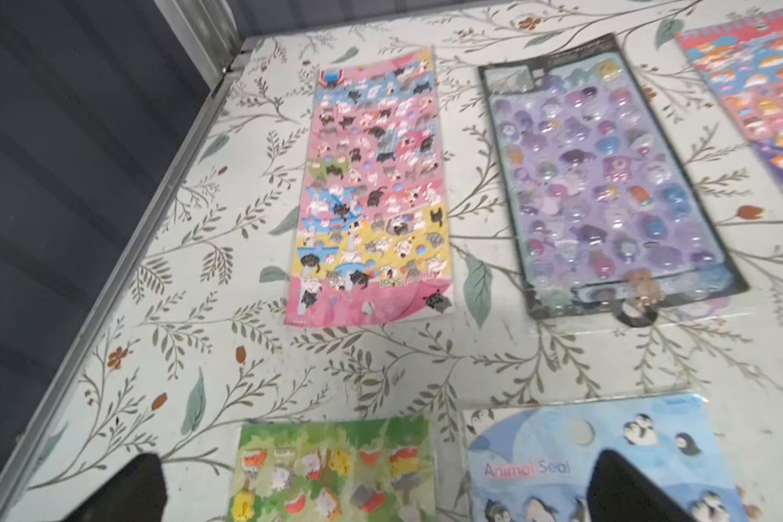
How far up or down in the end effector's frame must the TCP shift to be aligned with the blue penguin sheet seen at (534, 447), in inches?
down 2.8 inches
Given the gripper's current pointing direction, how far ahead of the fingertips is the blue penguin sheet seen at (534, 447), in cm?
6.1 centimeters
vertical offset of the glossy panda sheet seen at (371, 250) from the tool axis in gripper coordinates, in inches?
down 1.5 inches
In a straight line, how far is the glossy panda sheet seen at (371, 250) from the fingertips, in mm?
167 millimeters
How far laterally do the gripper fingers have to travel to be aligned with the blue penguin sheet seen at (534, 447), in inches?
right 2.7 inches
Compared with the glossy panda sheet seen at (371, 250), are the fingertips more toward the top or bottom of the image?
bottom
